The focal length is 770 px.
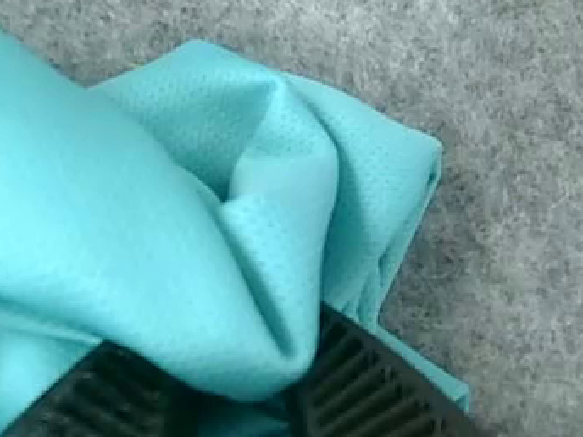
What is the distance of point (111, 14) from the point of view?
151mm

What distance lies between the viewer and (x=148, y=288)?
106mm

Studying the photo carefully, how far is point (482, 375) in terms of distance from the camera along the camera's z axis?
149 mm

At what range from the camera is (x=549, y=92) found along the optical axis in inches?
6.22

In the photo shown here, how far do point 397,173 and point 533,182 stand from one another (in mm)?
39

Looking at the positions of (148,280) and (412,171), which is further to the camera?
(412,171)

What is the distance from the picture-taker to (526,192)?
155 millimetres

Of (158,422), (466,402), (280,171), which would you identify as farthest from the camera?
(466,402)

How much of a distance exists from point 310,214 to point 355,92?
43mm

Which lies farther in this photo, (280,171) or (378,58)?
(378,58)

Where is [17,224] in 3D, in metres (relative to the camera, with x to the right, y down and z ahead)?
(-0.036, 0.001, 0.103)

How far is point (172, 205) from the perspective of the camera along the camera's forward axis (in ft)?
0.363

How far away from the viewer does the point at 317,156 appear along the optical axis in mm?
126

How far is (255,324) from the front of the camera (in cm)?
11.0

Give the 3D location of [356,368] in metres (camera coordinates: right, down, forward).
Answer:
(0.009, 0.021, 0.109)

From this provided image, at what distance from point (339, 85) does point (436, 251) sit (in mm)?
38

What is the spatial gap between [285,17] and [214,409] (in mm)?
78

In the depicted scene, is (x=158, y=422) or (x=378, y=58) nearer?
(x=158, y=422)

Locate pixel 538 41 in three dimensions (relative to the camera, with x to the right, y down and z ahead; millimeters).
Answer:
(51, -37, 159)

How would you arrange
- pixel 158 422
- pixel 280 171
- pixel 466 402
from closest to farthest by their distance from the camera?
pixel 158 422, pixel 280 171, pixel 466 402

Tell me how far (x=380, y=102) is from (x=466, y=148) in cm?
2.0

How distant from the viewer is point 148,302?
0.106m

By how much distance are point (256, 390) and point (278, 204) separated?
28 millimetres
